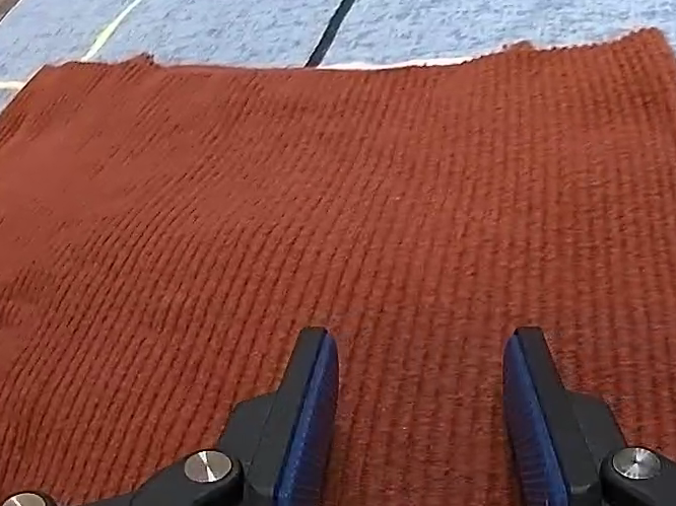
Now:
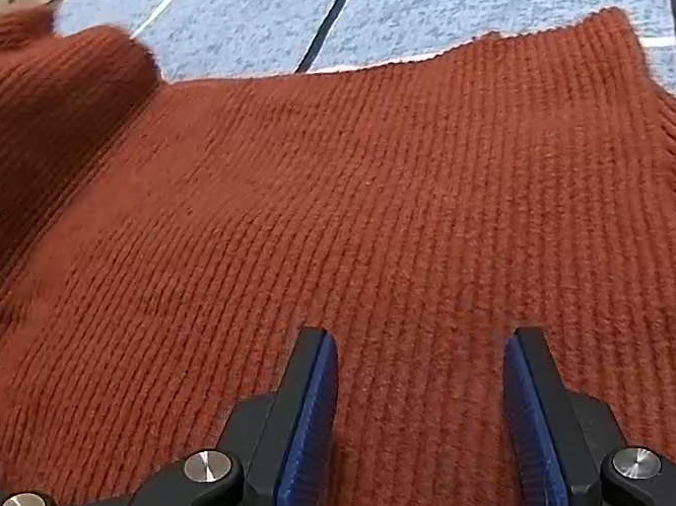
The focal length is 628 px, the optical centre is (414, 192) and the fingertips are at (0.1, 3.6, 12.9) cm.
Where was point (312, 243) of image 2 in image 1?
[339, 263]
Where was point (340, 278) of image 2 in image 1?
[373, 303]
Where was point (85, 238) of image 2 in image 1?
[77, 238]
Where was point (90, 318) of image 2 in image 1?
[86, 328]
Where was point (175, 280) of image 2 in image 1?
[184, 294]
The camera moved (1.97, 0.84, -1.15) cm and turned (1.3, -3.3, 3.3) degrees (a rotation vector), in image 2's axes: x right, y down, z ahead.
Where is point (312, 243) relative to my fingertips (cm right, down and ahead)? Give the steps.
In image 1: (339, 263)
Lens distortion: small
Corrected for the turn = (339, 263) rotated by (-1.3, 3.3, -3.3) degrees = (380, 280)
Shift in x = 380 - 312 = 68 px
Pixels from centre = 380 - 414 = -34 px
Depth = (focal length * move right - pixels from centre * move ahead) / shift = (628 * 1.97 - (-34) * (-1.15)) / 68 = (1237.16 - 39.1) / 68 = 1198.06 / 68 = 17.6 cm
Right of the camera = (x - centre x) * depth / focal length = (312 - 414) * 17.6 / 628 = -2.9 cm
Down from the camera = (y - centre y) * depth / focal length = (243 - 192) * 17.6 / 628 = 1.4 cm
Offset = (right, down, depth) - fingertips = (-2.9, 1.4, 17.6) - (0.1, 3.6, 12.9) = (-3.0, -2.2, 4.7) cm
Would the fingertips close on that exact spot? no
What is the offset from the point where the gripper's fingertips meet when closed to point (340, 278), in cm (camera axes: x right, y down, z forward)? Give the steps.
In image 1: (373, 303)
Lens distortion: small
Corrected for the turn = (373, 303) rotated by (-1.3, 3.3, -3.3) degrees = (416, 319)
Shift in x = 416 - 340 = 76 px
Pixels from centre = 416 - 414 = 2 px
Depth = (focal length * move right - pixels from centre * move ahead) / shift = (628 * 1.97 - 2 * (-1.15)) / 76 = (1237.16 - (-2.3)) / 76 = 1239.46 / 76 = 16.3 cm
Right of the camera = (x - centre x) * depth / focal length = (340 - 414) * 16.3 / 628 = -1.9 cm
Down from the camera = (y - centre y) * depth / focal length = (278 - 192) * 16.3 / 628 = 2.2 cm
Offset = (right, down, depth) - fingertips = (-1.9, 2.2, 16.3) - (0.1, 3.6, 12.9) = (-2.0, -1.4, 3.4) cm
Would the fingertips close on that exact spot? no
